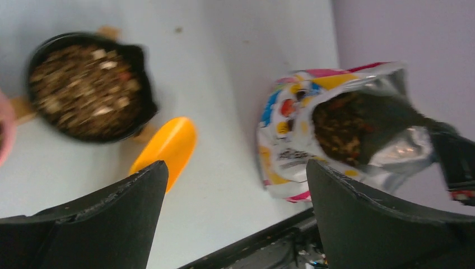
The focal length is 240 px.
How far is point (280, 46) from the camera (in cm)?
58.1
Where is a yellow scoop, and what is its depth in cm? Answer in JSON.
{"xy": [170, 145], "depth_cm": 32.1}
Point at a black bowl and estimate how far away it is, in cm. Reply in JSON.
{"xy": [131, 51], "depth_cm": 28.7}
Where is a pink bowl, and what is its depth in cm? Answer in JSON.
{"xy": [7, 112], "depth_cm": 22.0}
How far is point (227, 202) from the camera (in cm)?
43.9
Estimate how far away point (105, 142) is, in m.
0.27
